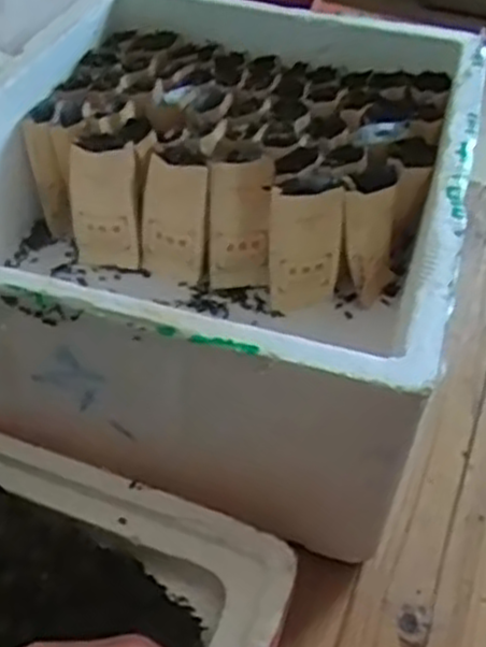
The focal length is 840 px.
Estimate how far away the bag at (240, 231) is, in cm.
65.6
